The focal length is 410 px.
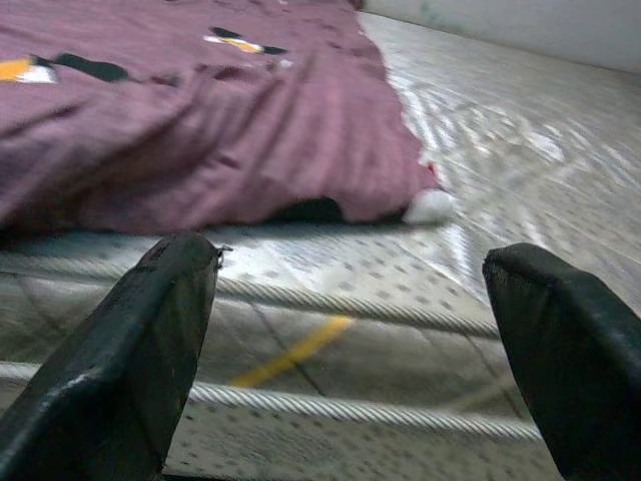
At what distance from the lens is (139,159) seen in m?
0.254

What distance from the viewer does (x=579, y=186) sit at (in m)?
0.524

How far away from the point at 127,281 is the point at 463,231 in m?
0.351

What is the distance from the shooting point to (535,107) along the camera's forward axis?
0.805m

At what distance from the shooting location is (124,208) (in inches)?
10.59

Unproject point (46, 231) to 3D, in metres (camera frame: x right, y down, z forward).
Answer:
(-0.173, -0.004, 0.258)

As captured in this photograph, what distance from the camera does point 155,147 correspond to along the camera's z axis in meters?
0.258

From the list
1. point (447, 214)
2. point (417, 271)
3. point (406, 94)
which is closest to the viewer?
point (417, 271)

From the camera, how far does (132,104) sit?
25.1 cm

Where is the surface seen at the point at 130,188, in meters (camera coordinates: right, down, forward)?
(-0.122, -0.032, 0.263)

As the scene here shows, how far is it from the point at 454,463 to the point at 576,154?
519 mm

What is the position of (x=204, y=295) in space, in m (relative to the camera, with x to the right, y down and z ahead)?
(-0.026, 0.013, 0.091)

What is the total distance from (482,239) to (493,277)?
11.65 inches

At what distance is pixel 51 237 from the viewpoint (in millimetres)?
268

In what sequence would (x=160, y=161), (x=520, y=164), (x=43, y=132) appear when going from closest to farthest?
(x=43, y=132), (x=160, y=161), (x=520, y=164)

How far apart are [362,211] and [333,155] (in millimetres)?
52

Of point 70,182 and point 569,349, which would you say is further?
point 70,182

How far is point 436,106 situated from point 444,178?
0.860ft

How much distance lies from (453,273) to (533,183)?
255 millimetres

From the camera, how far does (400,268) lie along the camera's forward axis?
1.050ft

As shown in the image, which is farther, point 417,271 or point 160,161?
point 417,271

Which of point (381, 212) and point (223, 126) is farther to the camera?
point (381, 212)

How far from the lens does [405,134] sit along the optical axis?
1.494 feet
